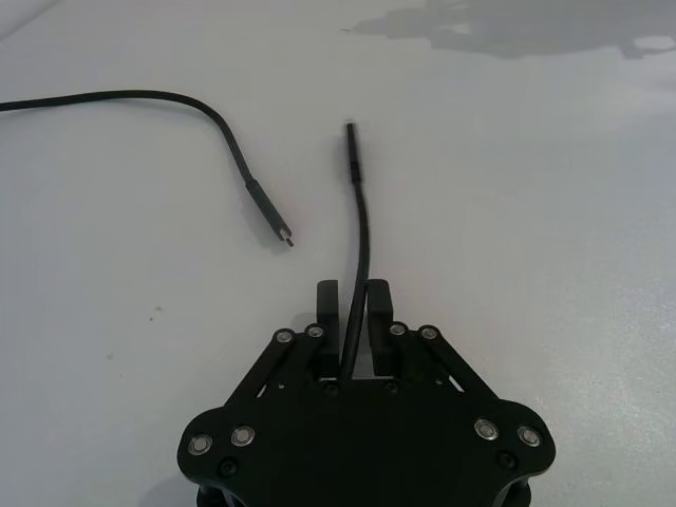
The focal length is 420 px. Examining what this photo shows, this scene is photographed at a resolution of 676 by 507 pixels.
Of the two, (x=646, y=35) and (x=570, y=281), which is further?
(x=646, y=35)

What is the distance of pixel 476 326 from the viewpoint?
0.558ft

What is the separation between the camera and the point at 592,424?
0.479 feet

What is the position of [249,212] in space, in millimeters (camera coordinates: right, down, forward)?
(-45, -22, 217)

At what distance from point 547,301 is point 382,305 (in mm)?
73

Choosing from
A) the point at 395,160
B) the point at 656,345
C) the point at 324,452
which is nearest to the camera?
the point at 324,452

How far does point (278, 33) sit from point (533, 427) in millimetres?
309

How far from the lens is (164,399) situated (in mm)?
169

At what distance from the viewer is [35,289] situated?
0.658 ft

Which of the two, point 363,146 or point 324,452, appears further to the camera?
point 363,146

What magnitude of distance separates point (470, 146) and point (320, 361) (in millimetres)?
148

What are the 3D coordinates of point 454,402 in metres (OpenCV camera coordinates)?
(0.031, 0.039, 0.109)

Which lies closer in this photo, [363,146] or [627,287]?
[627,287]

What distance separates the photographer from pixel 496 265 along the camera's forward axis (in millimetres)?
185

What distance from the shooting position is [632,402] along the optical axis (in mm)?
149

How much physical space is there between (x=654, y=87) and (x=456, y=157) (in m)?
0.129

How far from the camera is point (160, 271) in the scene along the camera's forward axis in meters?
0.204

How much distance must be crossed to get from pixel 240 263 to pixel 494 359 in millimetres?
121

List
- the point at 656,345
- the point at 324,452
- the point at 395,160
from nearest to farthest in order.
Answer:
the point at 324,452, the point at 656,345, the point at 395,160

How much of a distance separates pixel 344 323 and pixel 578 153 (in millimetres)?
152

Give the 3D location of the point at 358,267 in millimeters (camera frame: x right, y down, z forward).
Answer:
(9, 6, 183)

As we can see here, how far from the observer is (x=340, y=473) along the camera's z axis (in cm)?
9.2

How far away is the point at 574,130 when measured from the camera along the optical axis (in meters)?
0.225
